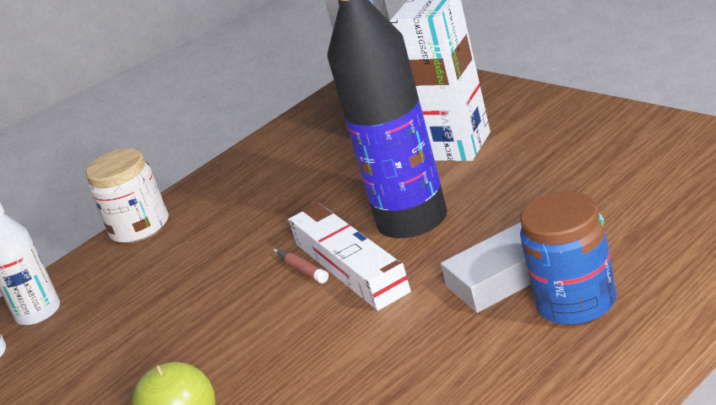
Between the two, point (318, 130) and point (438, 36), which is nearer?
point (438, 36)

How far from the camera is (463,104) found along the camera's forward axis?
5.065 ft

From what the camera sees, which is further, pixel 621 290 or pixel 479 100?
pixel 479 100

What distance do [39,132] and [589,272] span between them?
2.645m

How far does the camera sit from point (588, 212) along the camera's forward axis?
120.0cm

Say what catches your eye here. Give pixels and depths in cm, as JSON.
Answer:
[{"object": "box", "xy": [444, 77], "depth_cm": 151.7}, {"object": "marker", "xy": [303, 266], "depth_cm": 143.7}]

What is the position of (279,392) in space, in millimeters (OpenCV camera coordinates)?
(-80, 196, 1270)

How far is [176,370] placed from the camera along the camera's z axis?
3.996 ft

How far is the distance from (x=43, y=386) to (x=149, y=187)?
318 millimetres

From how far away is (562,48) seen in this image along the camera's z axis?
125.37 inches

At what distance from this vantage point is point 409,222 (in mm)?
1446

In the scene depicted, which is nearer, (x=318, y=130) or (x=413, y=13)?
(x=413, y=13)

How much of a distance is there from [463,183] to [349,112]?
8.42 inches

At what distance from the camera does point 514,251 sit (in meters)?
1.320

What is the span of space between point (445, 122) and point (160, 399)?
55.3 cm

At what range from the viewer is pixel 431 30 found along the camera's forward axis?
4.876 feet

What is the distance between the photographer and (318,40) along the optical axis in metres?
3.631

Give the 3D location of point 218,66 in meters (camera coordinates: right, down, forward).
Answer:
(-0.415, -0.405, 3.660)
